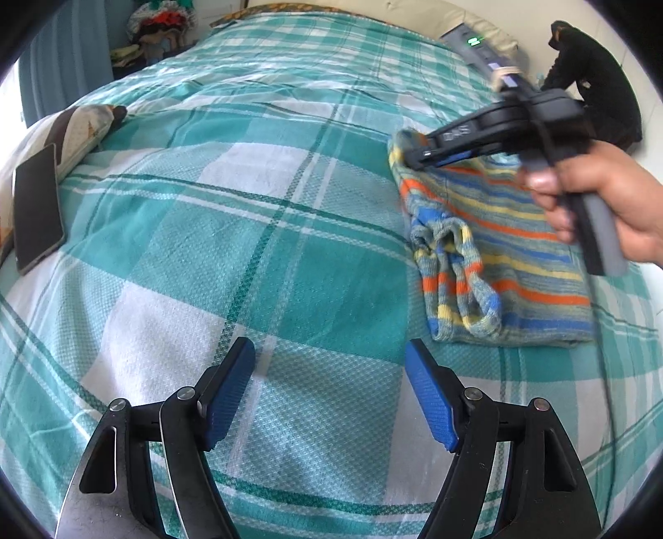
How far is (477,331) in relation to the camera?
0.13m

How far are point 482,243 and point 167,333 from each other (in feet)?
0.77

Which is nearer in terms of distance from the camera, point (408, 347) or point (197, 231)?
point (408, 347)

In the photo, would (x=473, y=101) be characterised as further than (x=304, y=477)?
Yes

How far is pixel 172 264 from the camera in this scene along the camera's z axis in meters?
0.13

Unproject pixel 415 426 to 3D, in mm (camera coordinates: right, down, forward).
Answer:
(43, 75, 106)

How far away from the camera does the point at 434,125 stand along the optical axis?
0.33 meters

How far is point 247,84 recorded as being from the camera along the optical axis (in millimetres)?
341

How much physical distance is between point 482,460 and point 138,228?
21.8cm

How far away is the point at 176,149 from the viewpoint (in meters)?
0.21

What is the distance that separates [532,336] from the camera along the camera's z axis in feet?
0.47

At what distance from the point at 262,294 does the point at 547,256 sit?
0.28 m

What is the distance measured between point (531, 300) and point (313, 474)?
202mm

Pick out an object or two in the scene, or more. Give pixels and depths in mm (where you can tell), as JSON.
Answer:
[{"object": "striped knit garment", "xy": [497, 249], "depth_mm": 186}, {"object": "patterned pillow", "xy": [83, 125]}, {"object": "flat dark phone", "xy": [37, 207]}, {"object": "bedsheet", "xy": [249, 207], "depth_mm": 167}]

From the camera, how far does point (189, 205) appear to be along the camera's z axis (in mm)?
161

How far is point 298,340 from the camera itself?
122 millimetres

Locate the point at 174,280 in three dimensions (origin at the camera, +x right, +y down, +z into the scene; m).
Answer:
(-0.088, 0.003, 0.128)

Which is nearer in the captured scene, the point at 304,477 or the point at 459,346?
the point at 304,477
